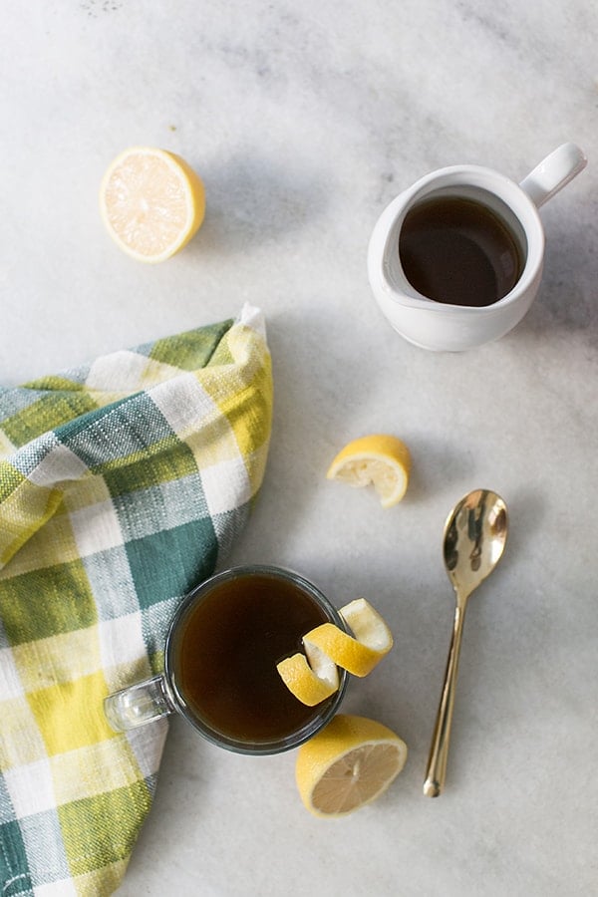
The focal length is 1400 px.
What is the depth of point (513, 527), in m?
0.72
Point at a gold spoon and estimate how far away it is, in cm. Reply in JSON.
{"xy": [465, 576], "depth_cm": 70.9}
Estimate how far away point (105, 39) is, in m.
0.74
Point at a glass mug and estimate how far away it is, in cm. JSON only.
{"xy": [235, 663], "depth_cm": 67.4}
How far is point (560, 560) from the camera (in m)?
0.72
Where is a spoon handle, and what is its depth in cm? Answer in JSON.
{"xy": [444, 714], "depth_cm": 70.5}
